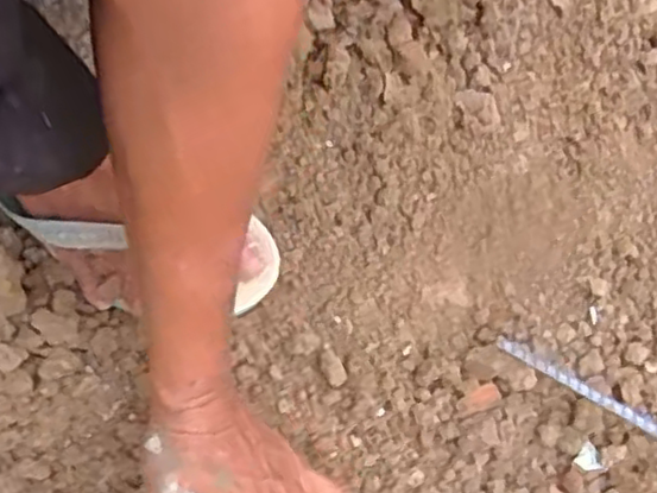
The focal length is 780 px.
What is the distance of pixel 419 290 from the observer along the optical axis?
2.053 feet

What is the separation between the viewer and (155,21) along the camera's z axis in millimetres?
329

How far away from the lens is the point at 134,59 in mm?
342

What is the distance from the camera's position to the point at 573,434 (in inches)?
23.83

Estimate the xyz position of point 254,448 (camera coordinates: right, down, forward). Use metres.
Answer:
(-0.043, 0.120, 0.457)

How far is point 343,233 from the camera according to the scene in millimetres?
614

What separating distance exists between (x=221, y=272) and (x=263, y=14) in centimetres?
13.1

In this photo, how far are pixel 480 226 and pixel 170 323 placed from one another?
12.61 inches

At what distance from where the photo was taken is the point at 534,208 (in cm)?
66.3

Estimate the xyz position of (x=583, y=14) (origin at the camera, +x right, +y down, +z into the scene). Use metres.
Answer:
(0.219, -0.193, 0.682)

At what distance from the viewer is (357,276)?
60.9 cm

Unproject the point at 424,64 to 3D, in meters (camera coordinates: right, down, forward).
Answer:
(0.078, -0.138, 0.637)

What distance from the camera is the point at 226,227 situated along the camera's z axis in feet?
1.24

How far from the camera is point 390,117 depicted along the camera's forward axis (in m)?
0.62

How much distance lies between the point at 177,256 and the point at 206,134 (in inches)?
2.63

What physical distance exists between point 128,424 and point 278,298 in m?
0.14
